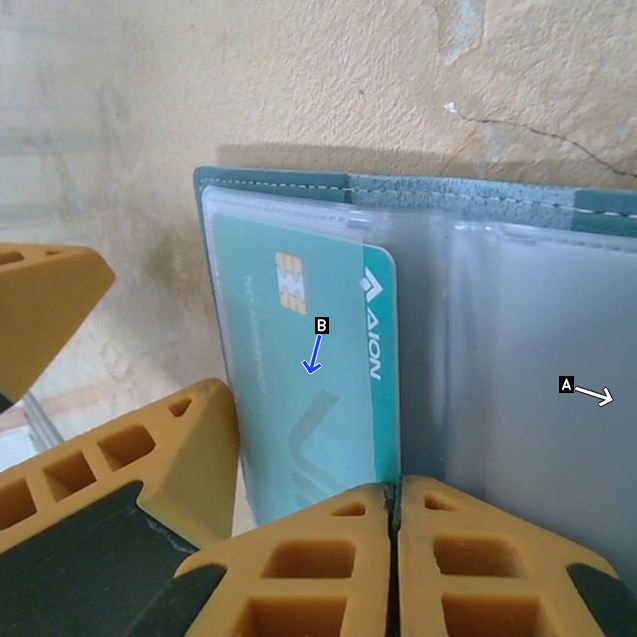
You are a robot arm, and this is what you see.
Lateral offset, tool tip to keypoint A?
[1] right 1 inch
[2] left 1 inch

[1] right 1 inch

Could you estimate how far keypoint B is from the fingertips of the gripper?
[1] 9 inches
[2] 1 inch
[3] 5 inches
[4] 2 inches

[2] 1 inch

